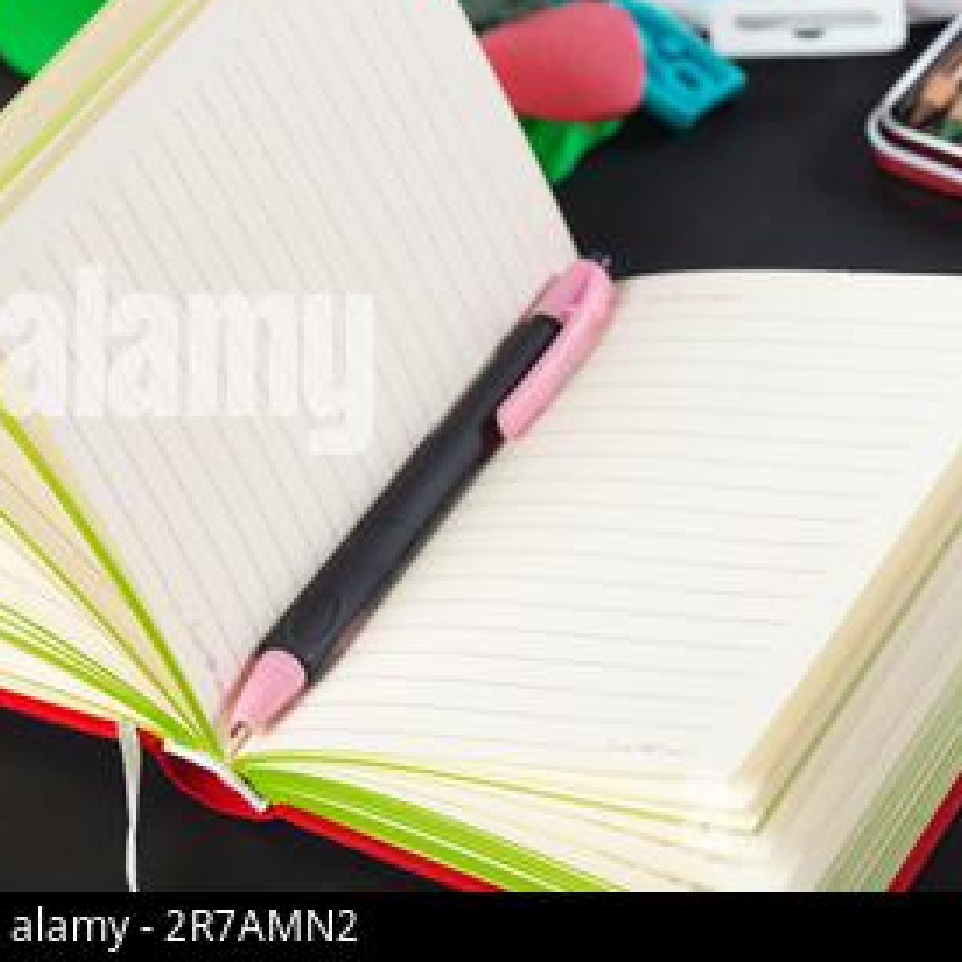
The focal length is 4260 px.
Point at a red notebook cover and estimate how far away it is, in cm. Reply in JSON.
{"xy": [169, 760], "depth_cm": 78.1}
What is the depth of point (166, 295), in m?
0.748
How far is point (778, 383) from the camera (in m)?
0.788
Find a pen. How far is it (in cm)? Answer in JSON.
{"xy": [425, 494], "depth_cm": 78.1}
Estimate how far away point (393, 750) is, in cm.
73.7
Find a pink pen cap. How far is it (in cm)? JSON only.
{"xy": [568, 348], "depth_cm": 80.3}
